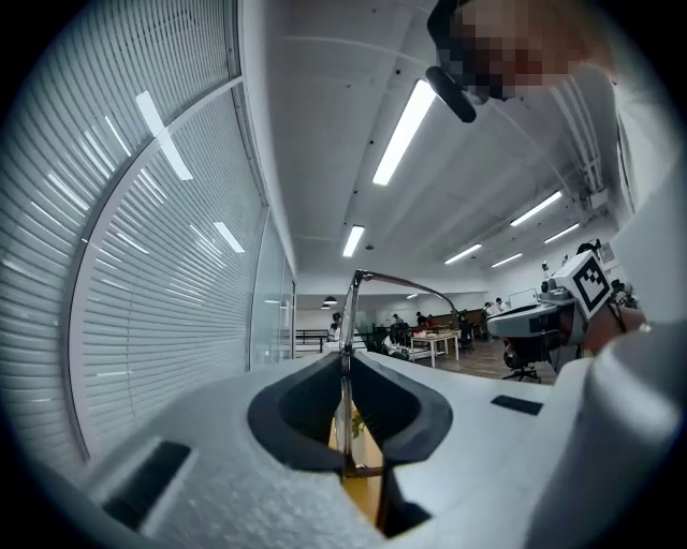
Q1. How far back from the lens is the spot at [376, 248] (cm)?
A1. 520.0

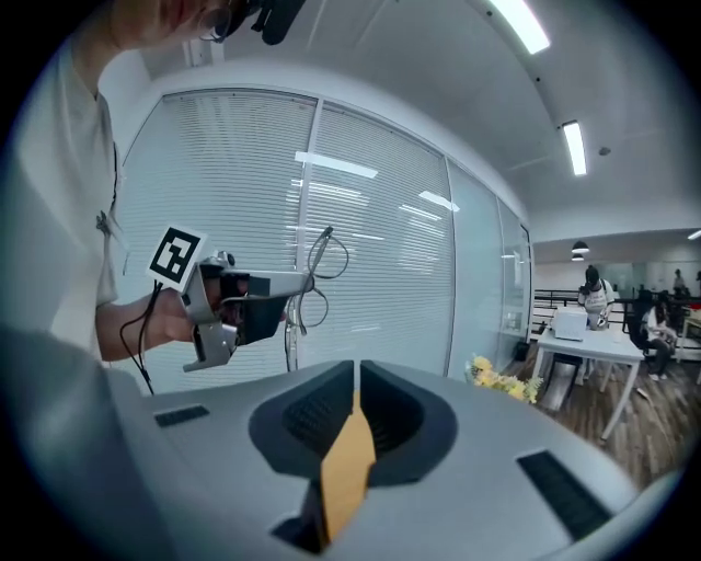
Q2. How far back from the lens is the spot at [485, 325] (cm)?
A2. 144.7

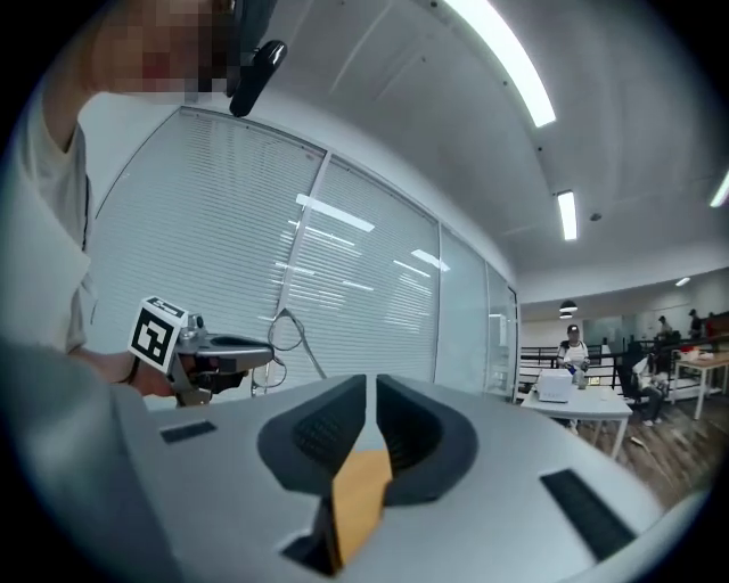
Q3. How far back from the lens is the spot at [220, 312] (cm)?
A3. 56.3

